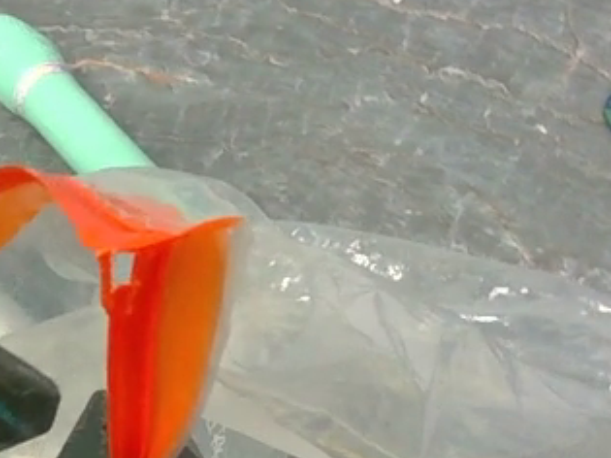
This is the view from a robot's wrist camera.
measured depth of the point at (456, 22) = 49.0 cm
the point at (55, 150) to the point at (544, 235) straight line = 24.5 cm
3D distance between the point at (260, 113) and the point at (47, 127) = 11.5 cm
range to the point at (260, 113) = 46.5 cm
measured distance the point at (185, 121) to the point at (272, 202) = 8.0 cm
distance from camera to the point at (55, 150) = 44.0 cm
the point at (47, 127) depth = 43.8 cm
